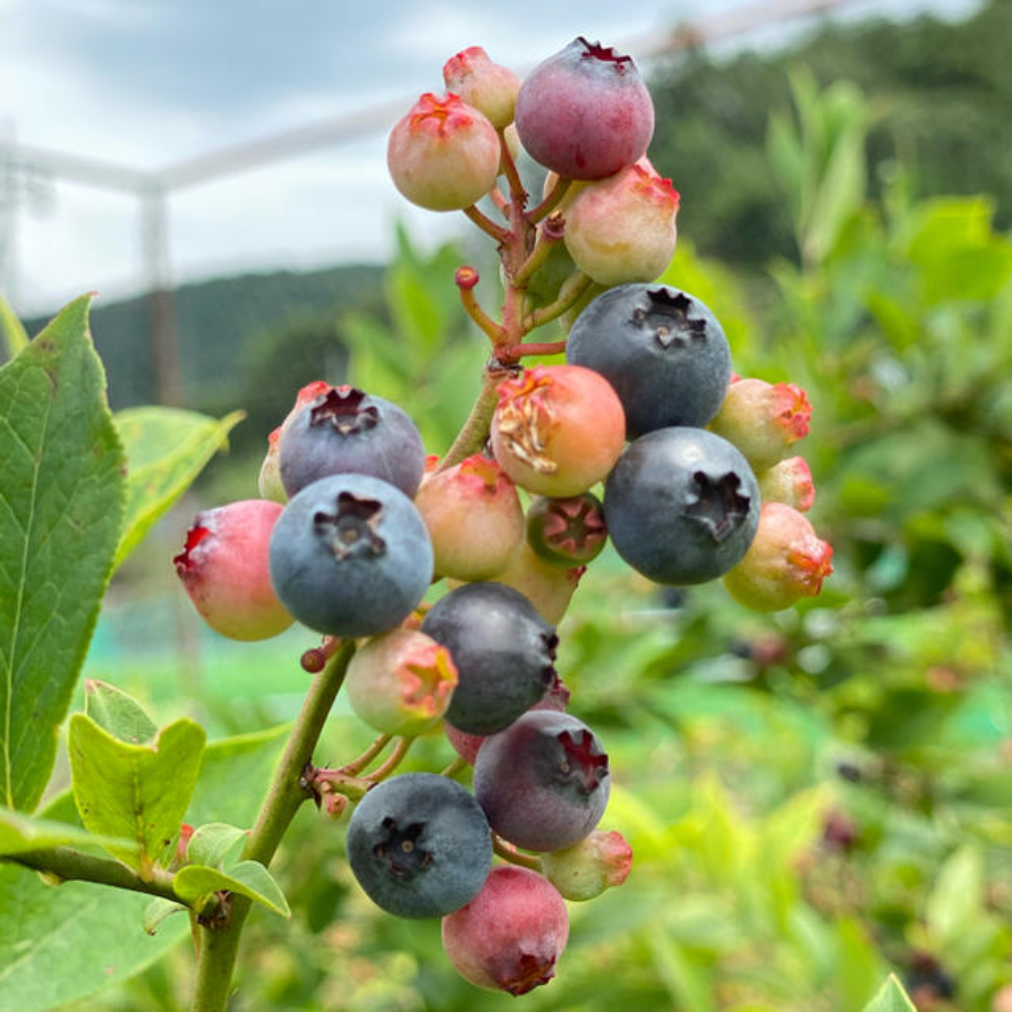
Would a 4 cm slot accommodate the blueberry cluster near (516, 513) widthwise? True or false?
False
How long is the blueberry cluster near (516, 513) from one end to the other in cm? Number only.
9.5
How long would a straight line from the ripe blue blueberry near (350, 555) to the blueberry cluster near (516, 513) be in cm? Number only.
2.0
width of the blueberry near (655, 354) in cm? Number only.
1.7
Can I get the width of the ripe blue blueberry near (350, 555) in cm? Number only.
1.5
